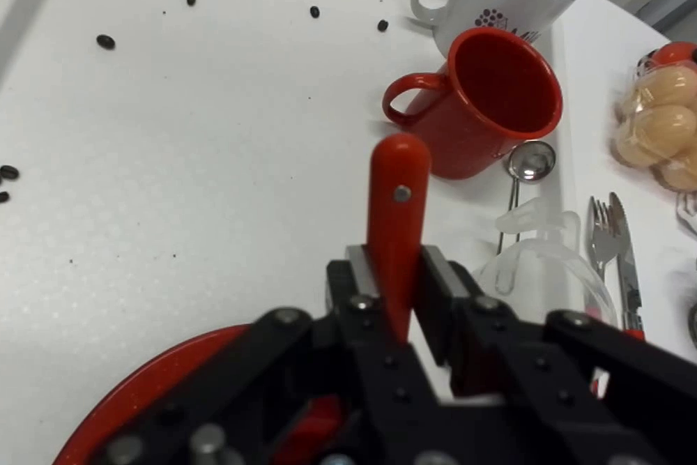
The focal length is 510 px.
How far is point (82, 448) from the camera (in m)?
0.251
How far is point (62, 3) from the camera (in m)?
0.367
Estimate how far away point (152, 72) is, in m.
0.368
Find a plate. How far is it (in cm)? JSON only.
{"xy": [149, 385], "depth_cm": 27.3}
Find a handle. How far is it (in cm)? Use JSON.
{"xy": [399, 204], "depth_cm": 15.4}
